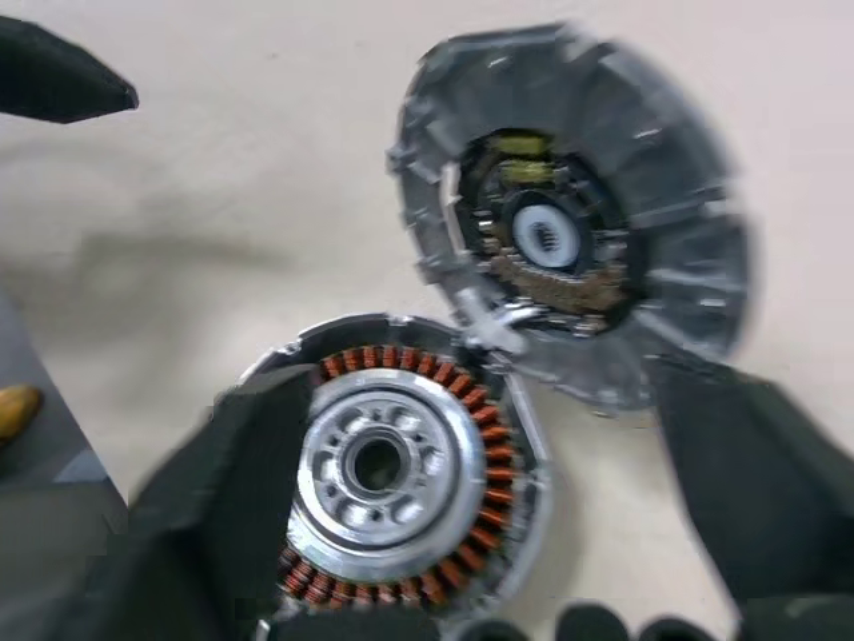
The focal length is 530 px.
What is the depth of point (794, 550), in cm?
6.5
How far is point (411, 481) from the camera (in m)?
0.148
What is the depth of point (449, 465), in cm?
15.0
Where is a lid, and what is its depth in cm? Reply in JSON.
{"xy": [577, 230], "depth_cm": 11.6}
